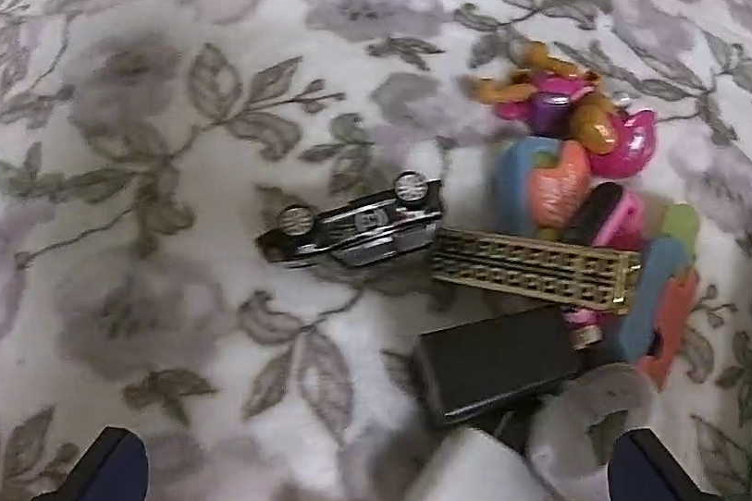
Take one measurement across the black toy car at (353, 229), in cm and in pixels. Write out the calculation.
Actual size ≈ 6.9 cm
Edge pixels: (264, 256), (444, 203)
Size in the image = √((444 − 264)² + (256 − 203)²) = 188 px
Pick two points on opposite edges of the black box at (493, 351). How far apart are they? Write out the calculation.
Actual size ≈ 3.1 cm
Edge pixels: (485, 319), (508, 409)
Size in the image = √((508 − 485)² + (409 − 319)²) = 93 px
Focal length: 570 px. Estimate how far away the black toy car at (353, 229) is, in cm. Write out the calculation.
Distance from the camera = focal length × actual size / size in the image = 570 × 6.9 / 188 = 20.9 cm
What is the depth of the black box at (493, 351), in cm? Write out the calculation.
Distance from the camera = focal length × actual size / size in the image = 570 × 3.1 / 93 = 19.0 cm
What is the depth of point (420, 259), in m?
0.232
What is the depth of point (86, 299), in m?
0.215
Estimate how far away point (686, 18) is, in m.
0.308
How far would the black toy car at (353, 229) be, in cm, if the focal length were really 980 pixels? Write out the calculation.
Distance from the camera = focal length × actual size / size in the image = 980 × 6.9 / 188 = 36.0 cm
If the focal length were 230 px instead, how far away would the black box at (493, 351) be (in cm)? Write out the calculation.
Distance from the camera = focal length × actual size / size in the image = 230 × 3.1 / 93 = 7.7 cm
